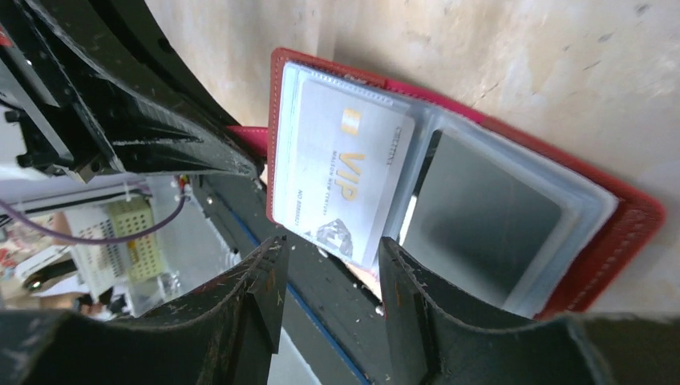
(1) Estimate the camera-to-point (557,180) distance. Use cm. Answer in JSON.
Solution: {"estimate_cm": 10.3}
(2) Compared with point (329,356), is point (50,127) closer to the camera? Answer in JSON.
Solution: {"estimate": true}
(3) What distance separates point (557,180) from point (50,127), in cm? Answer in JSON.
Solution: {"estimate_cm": 22.3}
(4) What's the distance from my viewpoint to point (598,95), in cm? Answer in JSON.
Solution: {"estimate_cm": 9.5}
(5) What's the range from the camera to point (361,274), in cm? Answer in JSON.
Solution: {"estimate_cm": 20.6}
